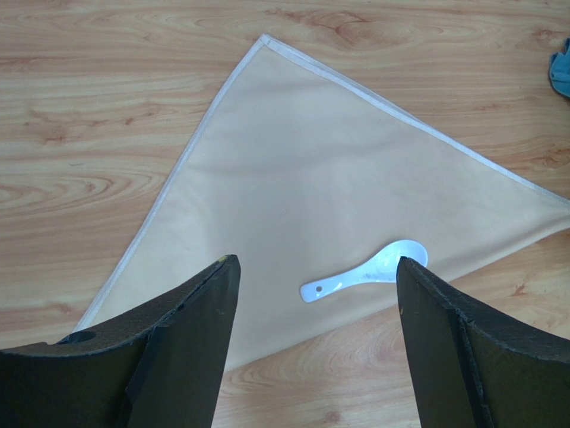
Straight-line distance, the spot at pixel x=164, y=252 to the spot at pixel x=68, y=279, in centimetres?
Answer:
roughly 8.6 centimeters
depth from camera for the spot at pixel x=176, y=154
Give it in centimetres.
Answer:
roughly 41.2 centimeters
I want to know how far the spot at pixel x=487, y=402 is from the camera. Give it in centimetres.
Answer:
roughly 6.6 centimeters
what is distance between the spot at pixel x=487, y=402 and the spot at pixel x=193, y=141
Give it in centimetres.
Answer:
roughly 39.1 centimeters
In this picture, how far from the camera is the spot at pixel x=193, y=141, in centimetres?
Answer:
roughly 41.7 centimeters
